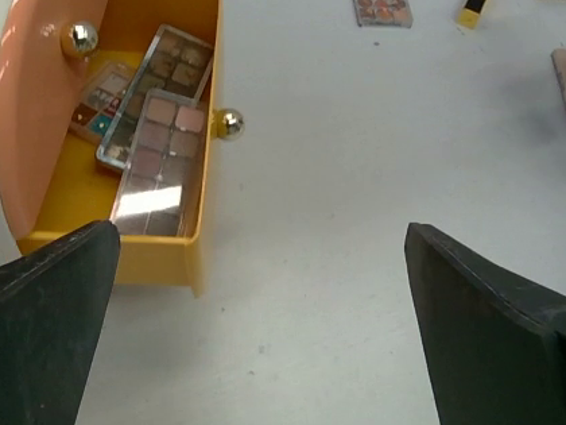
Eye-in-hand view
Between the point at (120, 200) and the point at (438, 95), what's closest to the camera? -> The point at (120, 200).
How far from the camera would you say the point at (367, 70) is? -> 58.5 centimeters.
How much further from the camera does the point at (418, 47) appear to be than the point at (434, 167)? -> 8.3 centimeters.
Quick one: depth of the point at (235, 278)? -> 45.5 centimeters.
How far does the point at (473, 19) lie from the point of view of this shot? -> 62.5 centimeters.
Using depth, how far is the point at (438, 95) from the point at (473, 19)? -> 12.9 centimeters.
